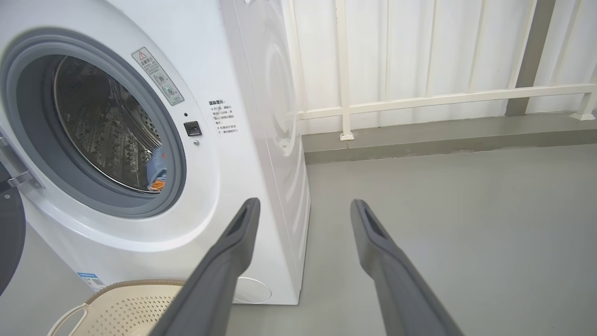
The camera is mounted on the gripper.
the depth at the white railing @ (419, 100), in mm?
I'd say 1044 mm.
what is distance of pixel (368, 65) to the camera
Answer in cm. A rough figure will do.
It's roughly 104 cm from the lens.
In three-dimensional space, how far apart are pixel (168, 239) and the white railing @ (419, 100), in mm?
Around 1106 mm.
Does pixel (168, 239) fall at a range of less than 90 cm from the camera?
Yes
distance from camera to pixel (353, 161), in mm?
About 1113 mm.
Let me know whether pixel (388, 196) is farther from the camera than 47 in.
No
